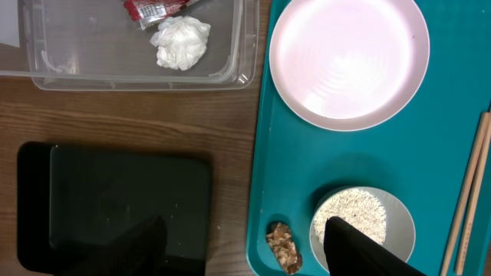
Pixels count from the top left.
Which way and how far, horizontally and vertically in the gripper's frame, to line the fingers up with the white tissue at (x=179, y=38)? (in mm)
Aligning the claw with the white tissue at (x=179, y=38) in the gripper's own frame takes 80 millimetres left and 49 millimetres up.
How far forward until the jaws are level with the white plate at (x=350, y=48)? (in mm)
Along where the gripper points, the separation between its tips and the white plate at (x=350, y=48) is 263 millimetres.
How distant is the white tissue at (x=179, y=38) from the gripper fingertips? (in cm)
The straight-line distance between the gripper tips and the white tissue at (x=179, y=38) is 26.8 centimetres.
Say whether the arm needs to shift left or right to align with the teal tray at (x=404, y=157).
Aligning the TCP with the teal tray at (x=404, y=157) requires a shift to the right.
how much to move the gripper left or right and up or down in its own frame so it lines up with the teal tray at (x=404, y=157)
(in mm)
To line the gripper up with the teal tray at (x=404, y=157) in its own frame, it should move 207 millimetres right and 92 millimetres down.
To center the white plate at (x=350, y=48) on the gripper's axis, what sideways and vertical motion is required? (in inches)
Aligning the claw with the white plate at (x=350, y=48) in the gripper's own frame takes 5.2 inches right and 1.4 inches up.
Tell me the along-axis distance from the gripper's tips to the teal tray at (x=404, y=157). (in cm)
Along where the gripper points, the separation between its tips and the teal tray at (x=404, y=157) is 20.9 centimetres.
